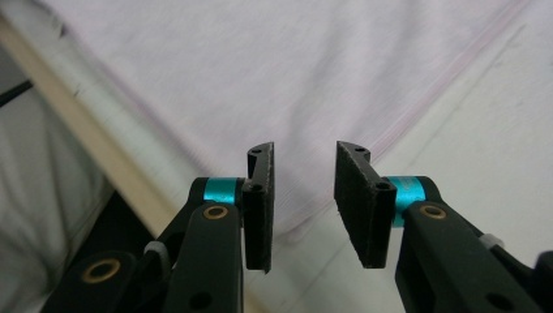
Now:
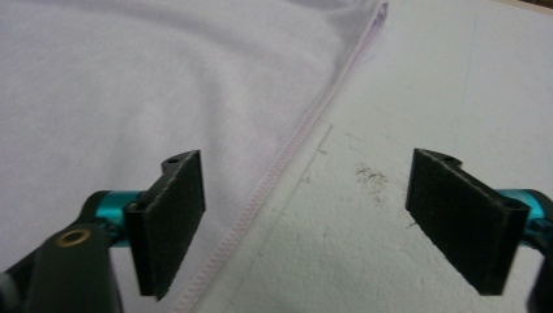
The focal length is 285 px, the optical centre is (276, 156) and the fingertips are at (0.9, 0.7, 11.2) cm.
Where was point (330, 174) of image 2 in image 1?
[523, 61]
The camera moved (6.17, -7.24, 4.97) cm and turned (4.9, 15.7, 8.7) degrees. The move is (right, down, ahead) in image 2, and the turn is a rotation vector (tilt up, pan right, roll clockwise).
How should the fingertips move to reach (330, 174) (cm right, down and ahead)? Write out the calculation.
Same point in image 1: (523, 61)
Lens distortion: small
With the camera's turn undone = (523, 61) rotated by (-4.9, -15.7, -8.7) degrees = (395, 76)
Shift in y = 76 − 174 = -98 px
Pixels from centre = 76 − 156 = -80 px
Depth = (focal length × move down − pixels from centre × move ahead) / shift = (285 × (-7.24) − (-80) × 4.97) / (-98) = (-2063.4 − (-397.6)) / (-98) = -1665.8 / (-98) = 17.0 cm
Right of the camera = (x − centre x) × depth / focal length = (330 − 276) × 17.0 / 285 = 3.2 cm
Down from the camera = (y − centre y) × depth / focal length = (174 − 156) × 17.0 / 285 = 1.1 cm
From the fingertips = (right, down, depth) − fingertips = (3.2, 1.1, 17.0) − (0.9, 0.7, 11.2) = (2.3, 0.4, 5.8) cm
Between the fingers? no
